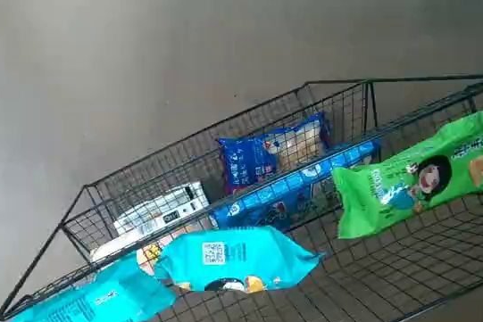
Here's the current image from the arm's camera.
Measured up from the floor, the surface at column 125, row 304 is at 0.387 m.
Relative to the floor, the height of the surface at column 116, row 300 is 0.388 m.
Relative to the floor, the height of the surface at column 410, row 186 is 0.390 m.
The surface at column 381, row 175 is 0.391 m above the floor.
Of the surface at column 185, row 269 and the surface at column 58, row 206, the surface at column 185, row 269 is higher.
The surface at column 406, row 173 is 0.391 m above the floor.
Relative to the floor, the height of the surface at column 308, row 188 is 0.205 m.
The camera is 0.628 m above the floor.
